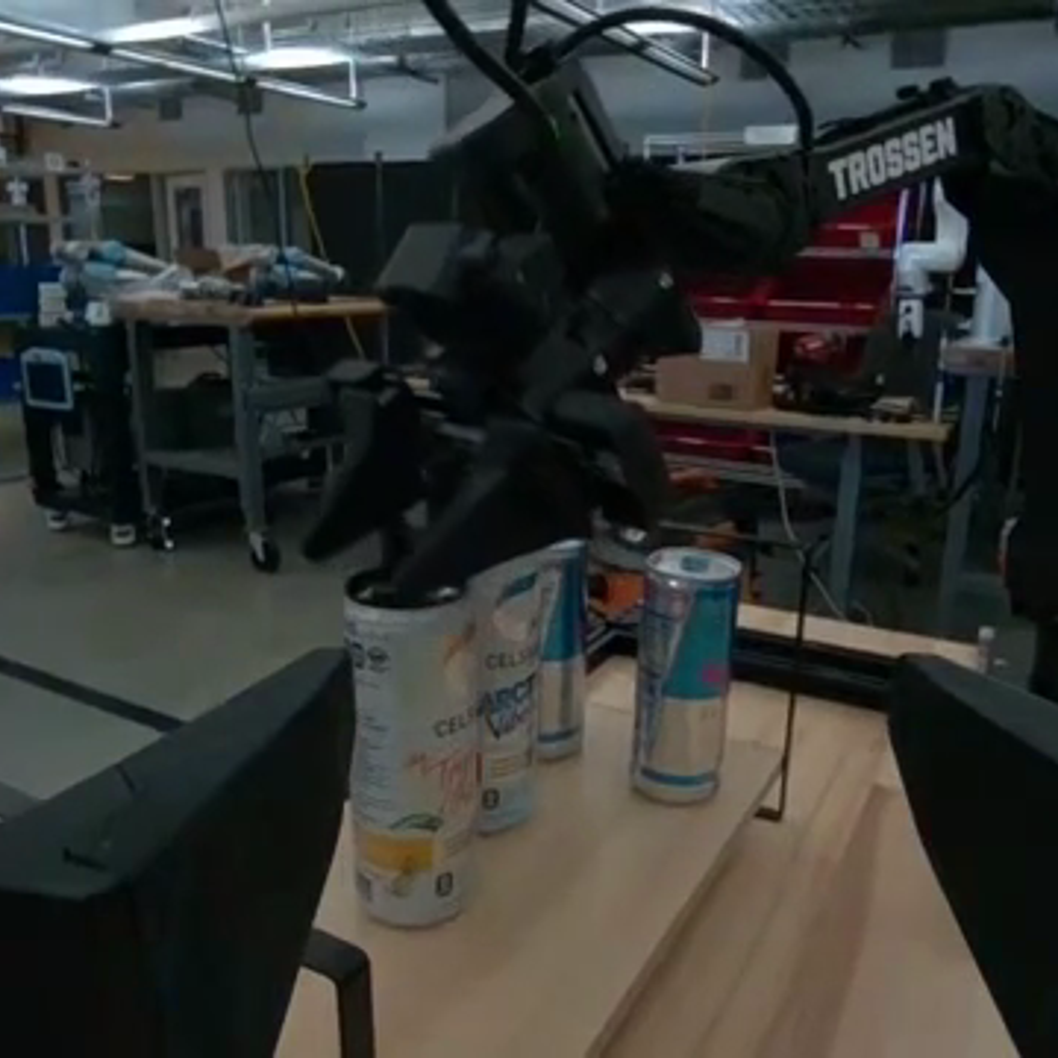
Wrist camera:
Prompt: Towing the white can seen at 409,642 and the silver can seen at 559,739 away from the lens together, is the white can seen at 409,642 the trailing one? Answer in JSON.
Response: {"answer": "yes"}

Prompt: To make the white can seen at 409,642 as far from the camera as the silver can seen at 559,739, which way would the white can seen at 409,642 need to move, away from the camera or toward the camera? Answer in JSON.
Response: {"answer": "away from the camera"}

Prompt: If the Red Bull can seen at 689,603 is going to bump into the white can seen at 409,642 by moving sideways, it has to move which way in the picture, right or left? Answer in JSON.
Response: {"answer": "left"}

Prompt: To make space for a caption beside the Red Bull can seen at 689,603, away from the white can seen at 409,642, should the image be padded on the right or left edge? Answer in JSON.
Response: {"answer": "right"}

